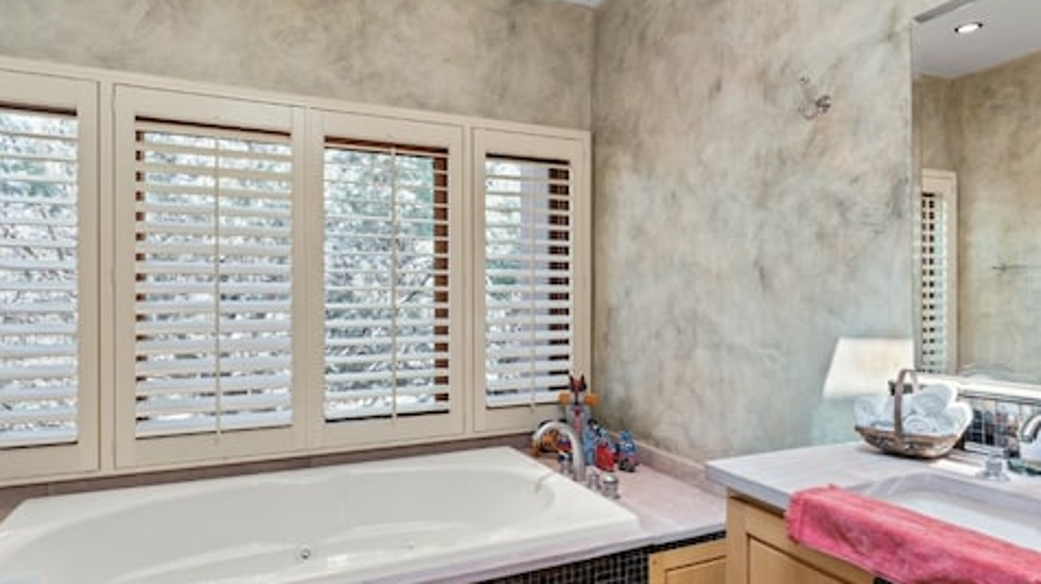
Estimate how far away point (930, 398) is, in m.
1.63
